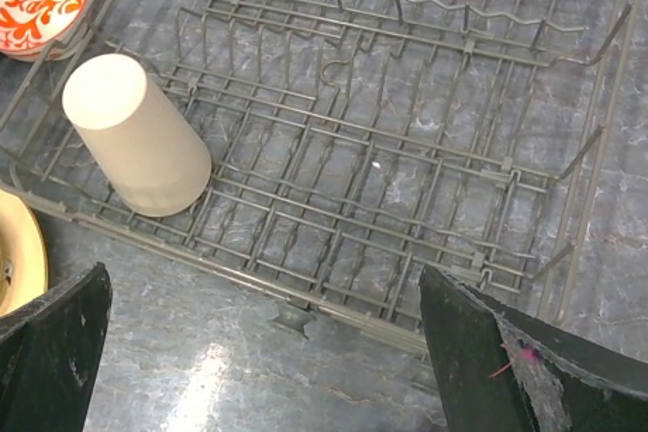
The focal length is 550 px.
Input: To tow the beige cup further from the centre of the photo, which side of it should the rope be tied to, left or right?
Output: left
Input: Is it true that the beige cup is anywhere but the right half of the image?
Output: yes
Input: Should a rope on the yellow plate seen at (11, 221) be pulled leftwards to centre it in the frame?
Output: no
